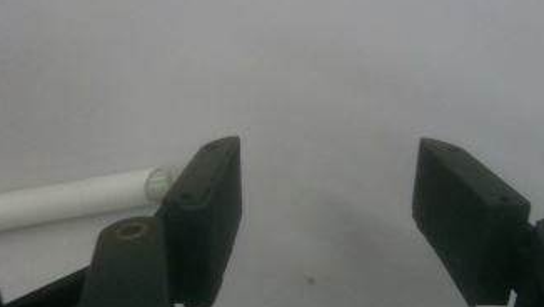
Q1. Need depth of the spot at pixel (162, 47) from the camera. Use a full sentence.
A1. Judging by eye, the spot at pixel (162, 47) is 17.0 centimeters from the camera.

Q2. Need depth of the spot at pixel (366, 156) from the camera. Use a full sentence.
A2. Judging by eye, the spot at pixel (366, 156) is 14.2 centimeters from the camera.

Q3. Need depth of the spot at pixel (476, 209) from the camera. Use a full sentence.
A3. Judging by eye, the spot at pixel (476, 209) is 7.0 centimeters from the camera.

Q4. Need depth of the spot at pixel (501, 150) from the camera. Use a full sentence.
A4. Judging by eye, the spot at pixel (501, 150) is 14.0 centimeters from the camera.

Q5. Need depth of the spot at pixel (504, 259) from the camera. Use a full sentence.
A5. Judging by eye, the spot at pixel (504, 259) is 6.7 centimeters from the camera.

